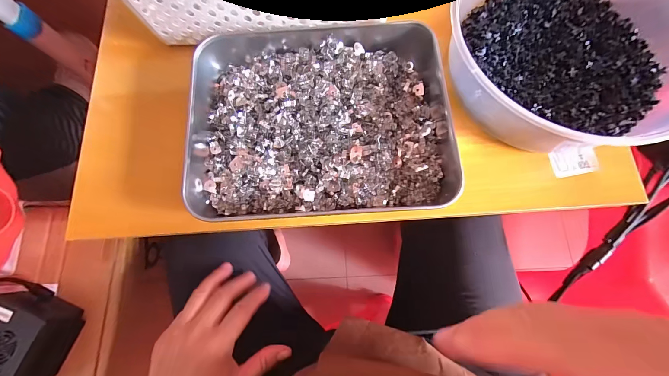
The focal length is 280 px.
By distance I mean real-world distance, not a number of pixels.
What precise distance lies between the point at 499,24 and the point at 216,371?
45.2 centimetres

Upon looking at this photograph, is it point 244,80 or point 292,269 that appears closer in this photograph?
point 244,80

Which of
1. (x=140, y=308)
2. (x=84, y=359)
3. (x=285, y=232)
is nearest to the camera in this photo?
(x=84, y=359)

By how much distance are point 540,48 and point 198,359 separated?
18.31 inches

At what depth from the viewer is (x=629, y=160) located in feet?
0.98

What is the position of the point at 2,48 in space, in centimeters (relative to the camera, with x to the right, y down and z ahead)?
(-116.9, -49.2, 100.2)

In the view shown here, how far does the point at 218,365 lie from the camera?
0.806 ft

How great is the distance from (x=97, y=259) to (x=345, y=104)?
347mm

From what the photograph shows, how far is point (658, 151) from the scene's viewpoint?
0.33 m

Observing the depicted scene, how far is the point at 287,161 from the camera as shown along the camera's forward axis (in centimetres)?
29.7

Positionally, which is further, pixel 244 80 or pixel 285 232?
pixel 285 232

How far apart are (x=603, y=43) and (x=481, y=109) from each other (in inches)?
6.51

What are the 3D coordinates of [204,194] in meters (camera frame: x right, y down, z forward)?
(-0.128, 0.007, 0.280)

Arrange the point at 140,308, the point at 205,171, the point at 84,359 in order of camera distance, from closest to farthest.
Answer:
the point at 205,171, the point at 84,359, the point at 140,308

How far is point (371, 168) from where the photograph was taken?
0.29 metres

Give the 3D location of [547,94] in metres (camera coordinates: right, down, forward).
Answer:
(0.229, -0.101, 0.306)

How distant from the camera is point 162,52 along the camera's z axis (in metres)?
0.38

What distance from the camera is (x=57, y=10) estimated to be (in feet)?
1.90

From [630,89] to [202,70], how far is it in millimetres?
440

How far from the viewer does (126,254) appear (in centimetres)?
35.0

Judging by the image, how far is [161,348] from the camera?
0.833 ft

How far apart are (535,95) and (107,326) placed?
0.54 metres

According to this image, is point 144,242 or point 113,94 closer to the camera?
point 113,94
